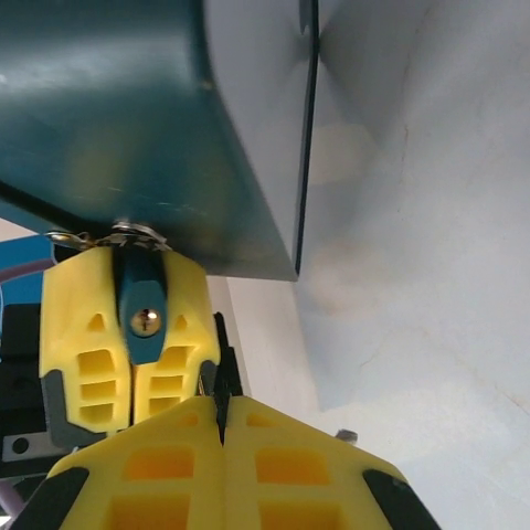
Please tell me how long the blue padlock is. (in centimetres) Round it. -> 3 centimeters
